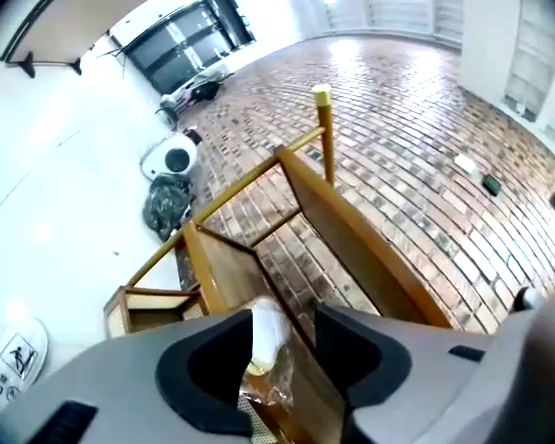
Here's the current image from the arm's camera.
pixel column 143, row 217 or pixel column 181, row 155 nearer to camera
Pixel column 143, row 217
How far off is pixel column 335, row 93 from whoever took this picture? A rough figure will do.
~104cm
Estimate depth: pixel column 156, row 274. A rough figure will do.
~62cm
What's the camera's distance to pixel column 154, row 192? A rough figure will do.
~75cm
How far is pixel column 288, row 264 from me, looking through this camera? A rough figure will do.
~58cm
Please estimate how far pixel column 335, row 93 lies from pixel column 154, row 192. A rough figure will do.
~143cm
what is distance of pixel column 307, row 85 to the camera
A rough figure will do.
~129cm
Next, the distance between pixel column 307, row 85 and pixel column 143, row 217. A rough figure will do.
~174cm
